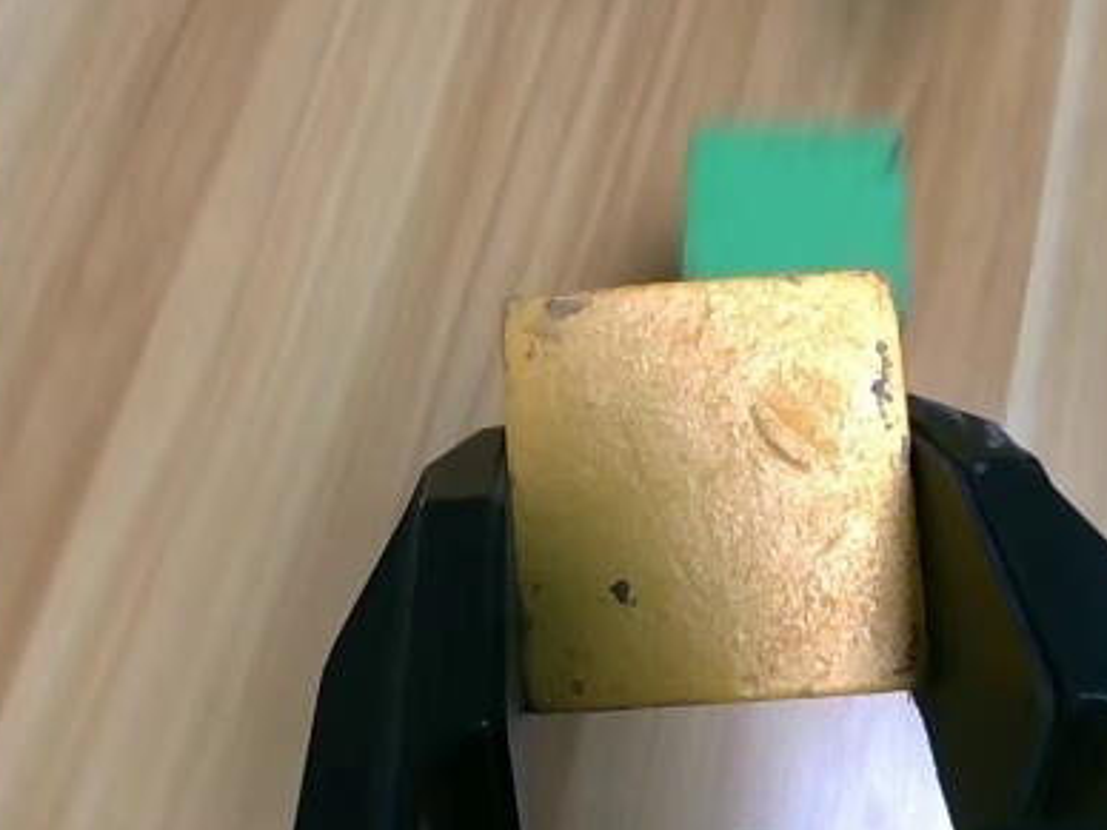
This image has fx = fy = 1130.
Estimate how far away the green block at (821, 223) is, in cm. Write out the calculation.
True size: about 4.2 cm
Edges: (686, 223), (908, 223)
Size in the image = 908 - 686 = 222 px
Depth = focal length * true size / size in the image = 1130 * 4.2 / 222 = 21.4 cm
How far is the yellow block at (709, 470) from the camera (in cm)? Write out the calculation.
True size: about 4.1 cm
Edges: (697, 284), (725, 700)
Size in the image = sqrt((725 - 697)^2 + (700 - 284)^2) = 417 px
Depth = focal length * true size / size in the image = 1130 * 4.1 / 417 = 11.1 cm
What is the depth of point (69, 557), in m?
0.279
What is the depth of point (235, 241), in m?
0.301
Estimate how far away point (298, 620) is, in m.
0.269
